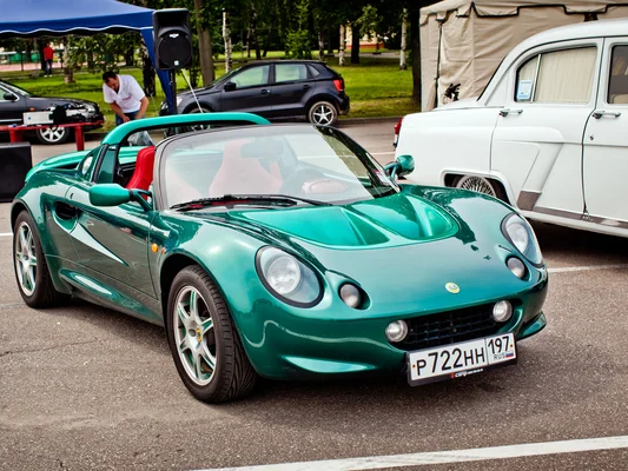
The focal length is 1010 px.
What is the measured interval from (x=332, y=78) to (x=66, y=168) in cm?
1568

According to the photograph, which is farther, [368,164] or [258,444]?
[368,164]

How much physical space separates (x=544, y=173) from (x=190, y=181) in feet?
10.5

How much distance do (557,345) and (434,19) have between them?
15.2 metres

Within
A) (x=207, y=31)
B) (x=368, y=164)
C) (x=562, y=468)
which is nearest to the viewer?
(x=562, y=468)

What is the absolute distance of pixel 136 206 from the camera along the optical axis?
559 centimetres

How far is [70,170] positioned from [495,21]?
42.2 feet

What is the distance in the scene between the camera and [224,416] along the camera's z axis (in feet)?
14.9

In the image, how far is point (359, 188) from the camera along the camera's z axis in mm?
5596

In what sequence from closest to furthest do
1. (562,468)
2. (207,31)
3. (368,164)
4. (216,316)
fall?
(562,468), (216,316), (368,164), (207,31)

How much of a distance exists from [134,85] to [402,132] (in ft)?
25.3

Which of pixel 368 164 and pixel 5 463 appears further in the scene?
pixel 368 164

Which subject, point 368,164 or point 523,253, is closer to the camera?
point 523,253

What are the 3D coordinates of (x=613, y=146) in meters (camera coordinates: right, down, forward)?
(2.08, -0.62, 7.03)

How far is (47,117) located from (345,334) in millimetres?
13814

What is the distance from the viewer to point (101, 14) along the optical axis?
51.7 ft

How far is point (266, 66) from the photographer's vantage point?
22.4m

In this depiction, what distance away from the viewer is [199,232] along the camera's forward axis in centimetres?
482

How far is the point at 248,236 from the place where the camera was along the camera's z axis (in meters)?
4.61

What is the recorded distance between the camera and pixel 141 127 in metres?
6.31

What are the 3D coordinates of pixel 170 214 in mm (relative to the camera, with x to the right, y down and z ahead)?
(-744, -107, 5201)

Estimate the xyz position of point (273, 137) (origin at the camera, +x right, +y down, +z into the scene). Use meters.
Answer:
(-0.23, -0.57, 5.85)

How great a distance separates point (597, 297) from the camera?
6.67 metres
